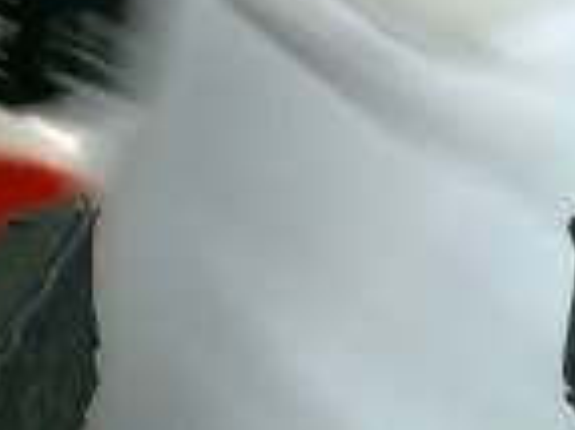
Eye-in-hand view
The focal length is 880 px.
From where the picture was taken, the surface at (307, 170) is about 23.0 centimetres away.
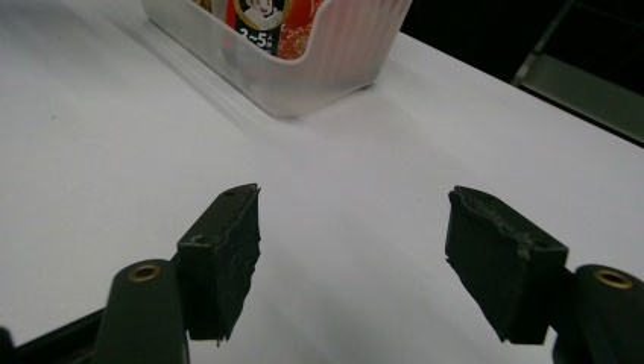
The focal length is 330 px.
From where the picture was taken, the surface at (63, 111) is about 21.8 centimetres away.
